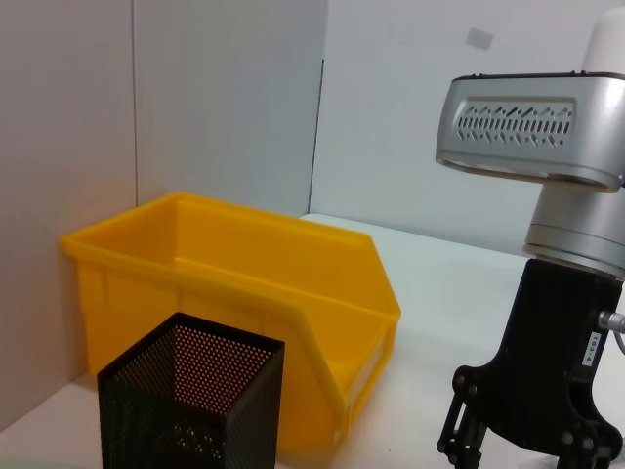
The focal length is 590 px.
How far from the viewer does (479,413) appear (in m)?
0.30

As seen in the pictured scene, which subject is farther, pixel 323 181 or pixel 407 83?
pixel 323 181

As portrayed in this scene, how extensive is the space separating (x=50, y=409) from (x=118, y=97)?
231mm

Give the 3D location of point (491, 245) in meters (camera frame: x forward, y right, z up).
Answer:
(0.821, 0.256, -0.012)

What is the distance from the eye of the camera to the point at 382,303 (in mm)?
475

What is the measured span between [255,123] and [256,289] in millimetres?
226

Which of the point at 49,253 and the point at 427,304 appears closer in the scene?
the point at 49,253

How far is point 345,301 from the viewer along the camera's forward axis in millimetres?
485

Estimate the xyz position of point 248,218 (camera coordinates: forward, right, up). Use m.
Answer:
(0.499, -0.048, 0.016)

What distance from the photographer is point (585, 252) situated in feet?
0.86

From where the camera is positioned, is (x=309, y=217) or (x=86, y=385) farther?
(x=309, y=217)

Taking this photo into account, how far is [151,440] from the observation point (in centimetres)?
29.1

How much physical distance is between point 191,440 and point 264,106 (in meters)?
0.46

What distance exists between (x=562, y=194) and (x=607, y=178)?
1.04 inches

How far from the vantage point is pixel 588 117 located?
240 millimetres

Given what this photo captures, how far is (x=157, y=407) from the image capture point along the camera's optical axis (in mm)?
282

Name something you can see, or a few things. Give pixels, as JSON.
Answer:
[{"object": "trash can", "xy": [245, 284]}, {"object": "pen holder", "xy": [190, 401]}]

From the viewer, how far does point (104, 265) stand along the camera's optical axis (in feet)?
1.33
